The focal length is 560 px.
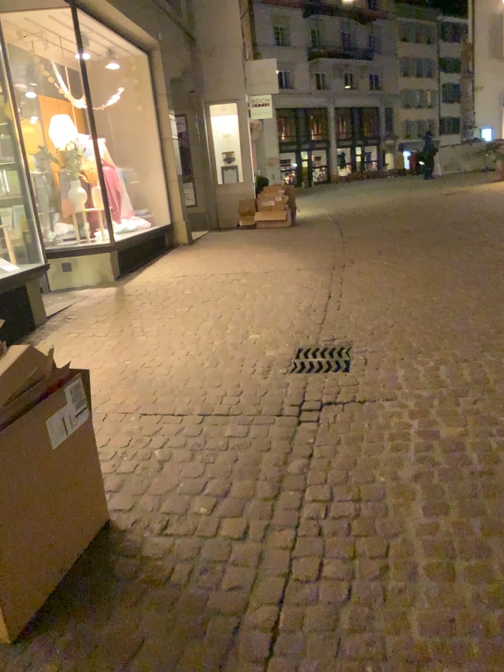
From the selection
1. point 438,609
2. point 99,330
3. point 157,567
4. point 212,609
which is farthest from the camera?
point 99,330

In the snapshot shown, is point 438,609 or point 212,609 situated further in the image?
point 212,609

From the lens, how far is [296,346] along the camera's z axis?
373 centimetres

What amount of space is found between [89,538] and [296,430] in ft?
3.52

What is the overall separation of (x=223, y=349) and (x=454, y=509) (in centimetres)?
213

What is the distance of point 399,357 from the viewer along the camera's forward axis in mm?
3326

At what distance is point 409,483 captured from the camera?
2.13m

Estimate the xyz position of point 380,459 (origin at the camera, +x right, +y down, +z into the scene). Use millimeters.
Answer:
(542, 546, 2326)

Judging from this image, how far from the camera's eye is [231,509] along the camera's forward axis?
7.09ft

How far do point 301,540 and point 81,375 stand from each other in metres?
0.97

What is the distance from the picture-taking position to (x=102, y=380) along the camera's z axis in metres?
3.47

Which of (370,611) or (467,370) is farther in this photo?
(467,370)

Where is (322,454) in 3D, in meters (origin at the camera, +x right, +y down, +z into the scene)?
(0.32, 0.55, 2.44)

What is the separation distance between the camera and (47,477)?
5.76 ft

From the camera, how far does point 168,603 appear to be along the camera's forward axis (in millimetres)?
1741

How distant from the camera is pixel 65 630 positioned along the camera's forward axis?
1671 millimetres

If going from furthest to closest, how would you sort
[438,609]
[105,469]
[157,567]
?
[105,469]
[157,567]
[438,609]

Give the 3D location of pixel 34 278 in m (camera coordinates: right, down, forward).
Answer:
(-1.76, -0.41, 4.53)

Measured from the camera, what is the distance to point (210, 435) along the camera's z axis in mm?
2701

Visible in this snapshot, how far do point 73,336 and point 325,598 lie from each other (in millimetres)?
3232

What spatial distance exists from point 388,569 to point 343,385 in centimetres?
140

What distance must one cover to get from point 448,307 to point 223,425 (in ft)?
7.04
